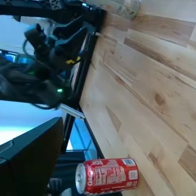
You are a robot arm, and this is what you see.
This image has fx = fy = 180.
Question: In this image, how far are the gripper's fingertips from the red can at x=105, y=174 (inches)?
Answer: 10.9 inches

